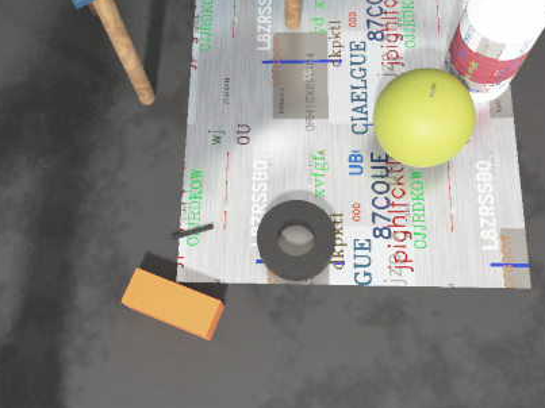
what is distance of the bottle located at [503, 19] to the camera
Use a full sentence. The bottle located at [503, 19] is at a depth of 485 mm.
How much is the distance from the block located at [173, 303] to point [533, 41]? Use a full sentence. As the crow flies, the block located at [173, 303] to point [533, 41] is 350 mm.
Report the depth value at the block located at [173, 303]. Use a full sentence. Relative to the camera, the block located at [173, 303] sits at a depth of 515 mm.
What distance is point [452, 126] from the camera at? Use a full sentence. Relative to the camera, point [452, 126] sits at a depth of 511 mm.
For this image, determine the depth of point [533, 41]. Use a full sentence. The camera is separated from point [533, 41] by 512 mm.
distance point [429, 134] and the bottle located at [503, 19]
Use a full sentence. The actual distance between point [429, 134] and the bottle located at [503, 19] is close to 98 mm.
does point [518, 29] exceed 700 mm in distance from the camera No
